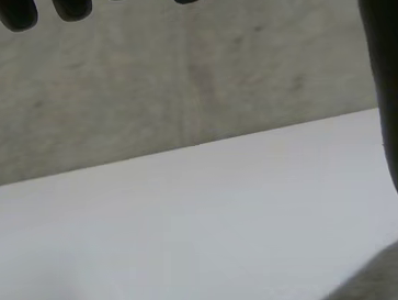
Which is closer to where the photo was taken from, pixel (238, 264) or pixel (100, 68)?
(a) pixel (100, 68) (b) pixel (238, 264)
b
How far from the camera would you say pixel (252, 168) is?
(a) 57.2 cm (b) 600.6 cm (c) 125.3 cm (d) 274.4 cm
a
how far is it pixel (13, 39) to pixel (35, 171)
(a) 17.8 cm (b) 27.5 cm
a
